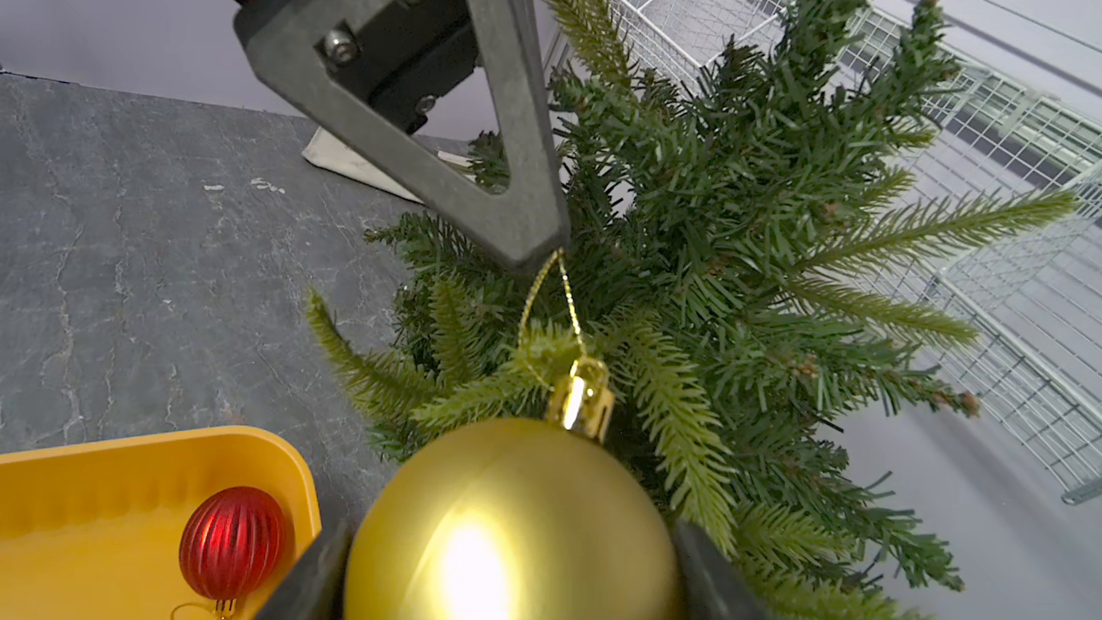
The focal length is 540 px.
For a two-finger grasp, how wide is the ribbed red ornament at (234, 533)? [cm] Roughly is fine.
About 6 centimetres
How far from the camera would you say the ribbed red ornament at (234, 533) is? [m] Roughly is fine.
About 0.31 metres
